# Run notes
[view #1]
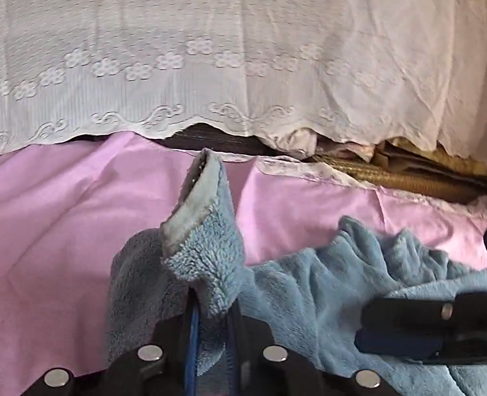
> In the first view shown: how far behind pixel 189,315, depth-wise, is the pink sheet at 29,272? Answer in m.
Approx. 0.137 m
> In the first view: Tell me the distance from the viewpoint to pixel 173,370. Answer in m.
Approx. 0.072 m
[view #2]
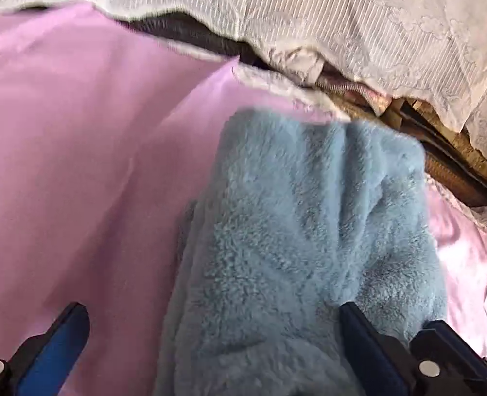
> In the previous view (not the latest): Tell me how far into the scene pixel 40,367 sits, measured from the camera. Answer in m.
Approx. 0.153 m
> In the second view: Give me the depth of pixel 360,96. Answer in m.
Approx. 0.498 m
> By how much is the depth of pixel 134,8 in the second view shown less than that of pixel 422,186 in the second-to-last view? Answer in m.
0.303 m
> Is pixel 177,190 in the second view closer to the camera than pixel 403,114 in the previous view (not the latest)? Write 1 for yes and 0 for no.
1
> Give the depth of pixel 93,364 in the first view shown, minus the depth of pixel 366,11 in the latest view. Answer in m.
-0.211 m
